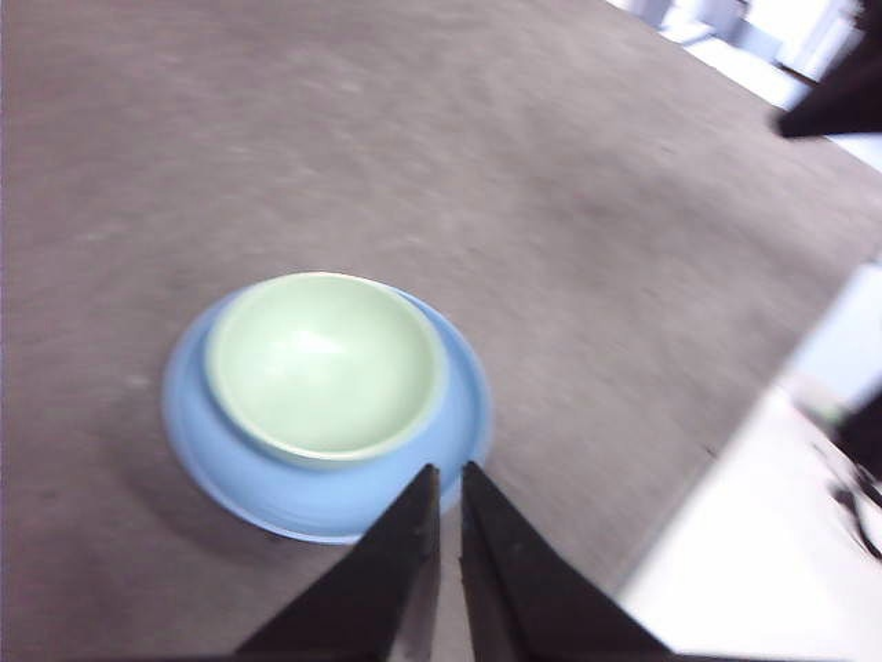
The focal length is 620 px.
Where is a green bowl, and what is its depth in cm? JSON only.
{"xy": [325, 364], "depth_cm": 43.1}
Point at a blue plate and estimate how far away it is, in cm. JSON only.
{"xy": [298, 502], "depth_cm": 37.0}
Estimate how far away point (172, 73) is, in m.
0.619
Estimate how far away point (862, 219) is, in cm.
75.8
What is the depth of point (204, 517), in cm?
35.8
